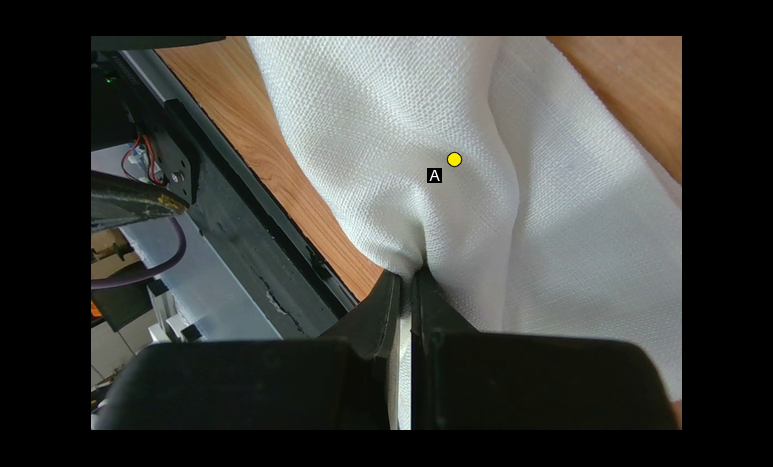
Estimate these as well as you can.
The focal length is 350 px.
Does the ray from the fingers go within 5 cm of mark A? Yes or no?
no

